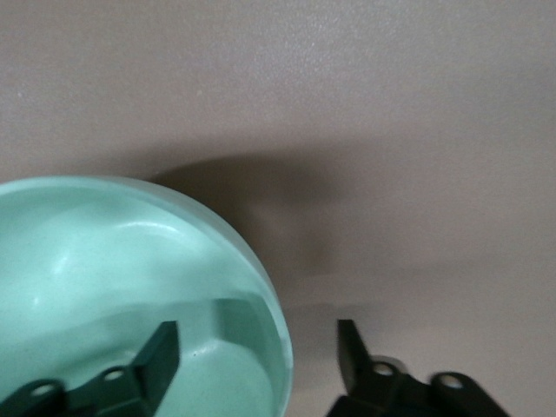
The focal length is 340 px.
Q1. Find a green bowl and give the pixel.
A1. (103, 261)

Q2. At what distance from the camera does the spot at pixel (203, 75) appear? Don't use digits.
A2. one hundred thirty-four millimetres

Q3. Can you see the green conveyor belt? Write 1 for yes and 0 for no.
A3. 0

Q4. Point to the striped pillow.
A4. striped pillow not visible

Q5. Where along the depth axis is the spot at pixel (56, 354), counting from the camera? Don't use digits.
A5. one hundred fifty-eight millimetres

